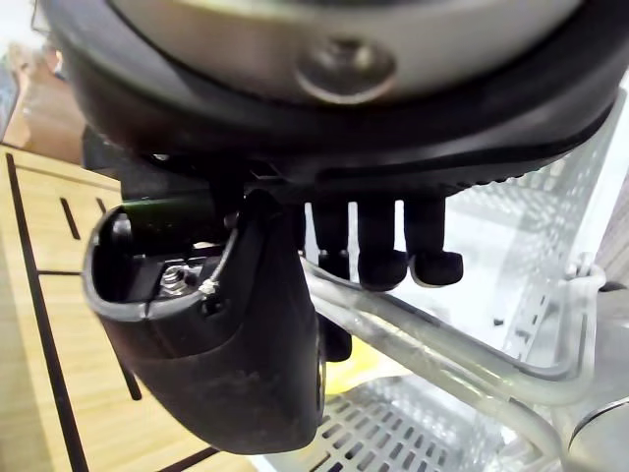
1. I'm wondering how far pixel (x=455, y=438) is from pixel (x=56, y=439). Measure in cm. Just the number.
45.0
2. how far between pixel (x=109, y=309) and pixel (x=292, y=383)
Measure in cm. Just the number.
4.5
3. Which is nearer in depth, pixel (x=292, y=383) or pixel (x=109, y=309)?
pixel (x=109, y=309)
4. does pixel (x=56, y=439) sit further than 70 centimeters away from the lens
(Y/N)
N
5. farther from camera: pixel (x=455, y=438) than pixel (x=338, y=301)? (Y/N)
Y
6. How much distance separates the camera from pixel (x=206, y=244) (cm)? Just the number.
6.6
